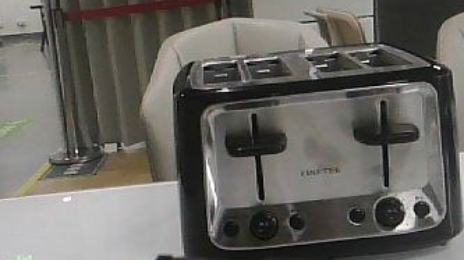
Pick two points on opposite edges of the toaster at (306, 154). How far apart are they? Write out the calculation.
Real span: about 24.3 cm
Opposite edges: (178, 166), (455, 141)
Span in the image = sqrt((455 - 178)^2 + (166 - 141)^2) = 278 px
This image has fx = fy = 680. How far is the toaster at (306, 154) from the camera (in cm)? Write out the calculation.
Depth = focal length * real span / span in the image = 680 * 24.3 / 278 = 59.4 cm
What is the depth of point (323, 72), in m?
0.605
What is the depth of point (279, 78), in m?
0.602
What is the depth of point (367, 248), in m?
0.608
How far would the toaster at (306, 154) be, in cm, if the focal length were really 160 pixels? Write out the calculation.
Depth = focal length * real span / span in the image = 160 * 24.3 / 278 = 14.0 cm
